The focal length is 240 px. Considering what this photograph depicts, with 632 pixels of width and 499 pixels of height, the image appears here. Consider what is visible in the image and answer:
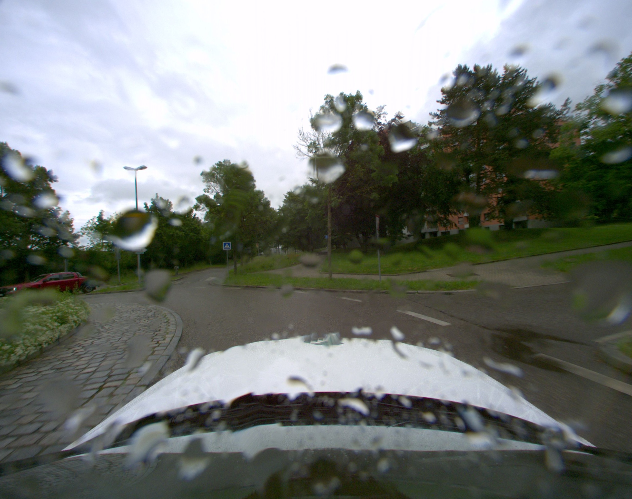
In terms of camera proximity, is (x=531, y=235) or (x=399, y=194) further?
(x=531, y=235)

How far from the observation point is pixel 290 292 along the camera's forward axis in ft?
35.4

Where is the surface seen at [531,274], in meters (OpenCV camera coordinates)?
(9.09, 1.12, 10.18)

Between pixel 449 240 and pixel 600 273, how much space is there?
65.6ft

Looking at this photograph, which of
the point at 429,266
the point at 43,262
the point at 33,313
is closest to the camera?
the point at 33,313

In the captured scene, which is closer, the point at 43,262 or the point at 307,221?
the point at 43,262

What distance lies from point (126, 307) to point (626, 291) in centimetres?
1569

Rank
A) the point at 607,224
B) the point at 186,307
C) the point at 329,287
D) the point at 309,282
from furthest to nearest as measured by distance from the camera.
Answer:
the point at 607,224
the point at 309,282
the point at 329,287
the point at 186,307

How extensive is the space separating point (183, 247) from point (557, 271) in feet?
141

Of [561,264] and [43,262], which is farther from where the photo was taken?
[43,262]

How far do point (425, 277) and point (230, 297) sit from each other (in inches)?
355

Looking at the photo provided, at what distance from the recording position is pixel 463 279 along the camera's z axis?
953 cm

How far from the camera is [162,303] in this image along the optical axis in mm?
9358

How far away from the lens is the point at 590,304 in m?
5.55

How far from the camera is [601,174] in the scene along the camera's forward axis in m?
12.0

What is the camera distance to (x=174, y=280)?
2447 cm

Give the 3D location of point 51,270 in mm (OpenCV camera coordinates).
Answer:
(-30531, 2518, 26876)

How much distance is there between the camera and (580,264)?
10.3 metres

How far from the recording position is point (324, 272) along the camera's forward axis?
1648cm

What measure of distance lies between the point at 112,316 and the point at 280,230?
41294mm

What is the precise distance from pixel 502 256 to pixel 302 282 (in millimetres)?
12893

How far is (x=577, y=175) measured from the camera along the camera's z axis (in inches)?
514

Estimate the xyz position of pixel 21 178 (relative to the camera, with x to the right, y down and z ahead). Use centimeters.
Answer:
(-2116, -483, 1674)
